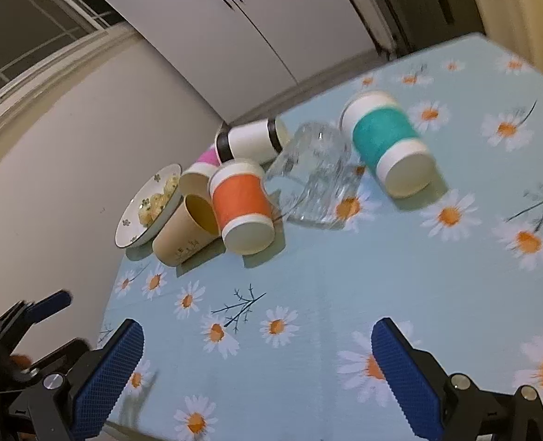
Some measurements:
Depth check: which is nearer the camera, point (44, 274) or point (369, 234)?
[1] point (369, 234) [2] point (44, 274)
Answer: 1
Compute the depth of point (179, 257) in camera coordinates.
[1] 19.0 cm [2] 36.8 cm
Answer: 2
does point (401, 273) exceed 13 cm in distance from the camera
[1] Yes [2] No
Answer: 1
Depth to point (342, 105), please.
[1] 21.7 cm [2] 40.8 cm
Answer: 2
Report the depth value at point (479, 163).
[1] 41.3 cm [2] 78.2 cm [3] 21.9 cm
Answer: 3
